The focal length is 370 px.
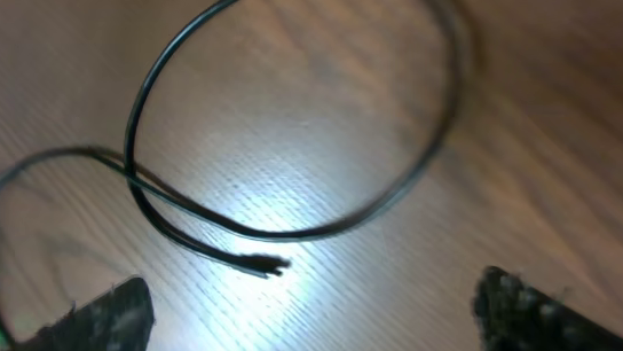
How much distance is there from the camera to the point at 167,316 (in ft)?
0.823

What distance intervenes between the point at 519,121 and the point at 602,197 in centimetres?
5.1

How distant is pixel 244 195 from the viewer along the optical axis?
8.76 inches

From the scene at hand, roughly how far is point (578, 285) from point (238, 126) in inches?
7.64

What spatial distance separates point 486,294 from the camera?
9.1 cm

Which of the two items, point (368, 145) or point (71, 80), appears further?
point (71, 80)

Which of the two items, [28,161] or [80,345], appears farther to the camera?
[28,161]

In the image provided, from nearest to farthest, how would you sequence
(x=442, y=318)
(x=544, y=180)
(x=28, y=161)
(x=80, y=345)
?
(x=80, y=345) → (x=544, y=180) → (x=442, y=318) → (x=28, y=161)

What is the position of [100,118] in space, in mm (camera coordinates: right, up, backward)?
(-141, 38, -243)

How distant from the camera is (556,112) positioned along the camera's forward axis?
0.174 meters

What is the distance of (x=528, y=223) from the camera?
7.22 inches

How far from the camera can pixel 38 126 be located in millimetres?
259

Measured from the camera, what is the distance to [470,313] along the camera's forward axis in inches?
7.74

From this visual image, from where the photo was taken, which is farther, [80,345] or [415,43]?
[415,43]

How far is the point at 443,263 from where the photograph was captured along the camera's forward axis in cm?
19.7

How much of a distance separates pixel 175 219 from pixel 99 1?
147mm

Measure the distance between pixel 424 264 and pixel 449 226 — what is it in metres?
0.025

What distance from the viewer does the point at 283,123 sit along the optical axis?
210 mm

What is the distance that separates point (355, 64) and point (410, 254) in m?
0.105

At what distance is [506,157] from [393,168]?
54 mm

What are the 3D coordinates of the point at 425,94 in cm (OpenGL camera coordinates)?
(5.7, 4.1, -18.8)

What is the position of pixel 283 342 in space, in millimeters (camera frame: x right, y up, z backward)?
(-17, -103, -229)

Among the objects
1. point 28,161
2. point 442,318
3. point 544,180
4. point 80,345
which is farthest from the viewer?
point 28,161
